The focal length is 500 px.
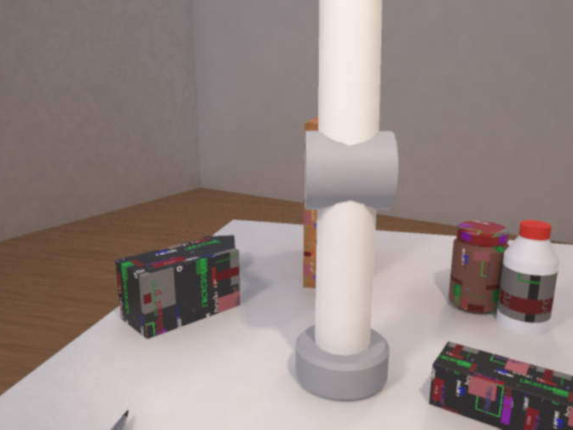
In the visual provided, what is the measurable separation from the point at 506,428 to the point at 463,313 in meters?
0.203

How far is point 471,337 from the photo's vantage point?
527mm

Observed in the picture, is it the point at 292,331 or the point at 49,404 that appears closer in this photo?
the point at 49,404

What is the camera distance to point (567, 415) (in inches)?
14.14

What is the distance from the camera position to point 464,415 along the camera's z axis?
1.325ft

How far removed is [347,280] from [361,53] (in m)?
0.178

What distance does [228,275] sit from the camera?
0.581m

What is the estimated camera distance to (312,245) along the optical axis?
63.5 centimetres

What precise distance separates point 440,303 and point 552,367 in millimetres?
154

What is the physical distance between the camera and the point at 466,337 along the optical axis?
527 millimetres

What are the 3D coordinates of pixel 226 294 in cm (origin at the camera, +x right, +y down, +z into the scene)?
(-6.9, 9.2, 58.4)

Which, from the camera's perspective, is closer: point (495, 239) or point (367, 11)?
point (367, 11)

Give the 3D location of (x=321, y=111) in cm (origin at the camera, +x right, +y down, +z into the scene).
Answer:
(2.8, -8.2, 39.6)

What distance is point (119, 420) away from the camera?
1.263 ft

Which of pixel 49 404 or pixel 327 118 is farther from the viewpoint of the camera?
pixel 49 404

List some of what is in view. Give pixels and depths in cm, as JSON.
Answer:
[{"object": "box", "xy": [177, 285], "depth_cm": 53.7}, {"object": "bottle", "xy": [528, 281], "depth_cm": 51.7}, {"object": "jar", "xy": [477, 266], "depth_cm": 55.8}]

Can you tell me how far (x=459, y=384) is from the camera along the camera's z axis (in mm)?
400

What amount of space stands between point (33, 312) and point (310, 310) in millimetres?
2300
